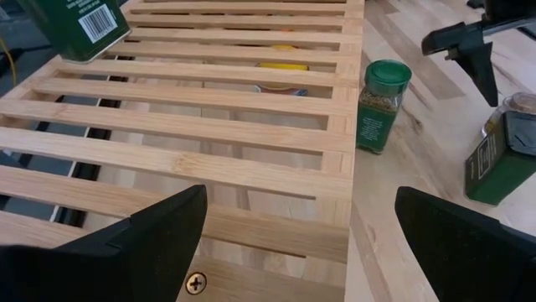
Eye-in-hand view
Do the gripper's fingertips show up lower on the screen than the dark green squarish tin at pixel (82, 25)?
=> Yes.
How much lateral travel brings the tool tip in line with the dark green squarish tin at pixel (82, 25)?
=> From here, 6.2 inches left.
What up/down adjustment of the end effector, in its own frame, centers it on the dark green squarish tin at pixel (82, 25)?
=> Move 3.1 inches up.
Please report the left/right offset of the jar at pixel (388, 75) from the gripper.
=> I'd say 4.3 inches right.
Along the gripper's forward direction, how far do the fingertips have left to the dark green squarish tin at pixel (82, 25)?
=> 5.3 inches along the approach axis.
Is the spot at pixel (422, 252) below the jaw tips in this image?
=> Yes.
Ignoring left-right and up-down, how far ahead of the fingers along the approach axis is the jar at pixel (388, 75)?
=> 7.4 inches from the fingertips.
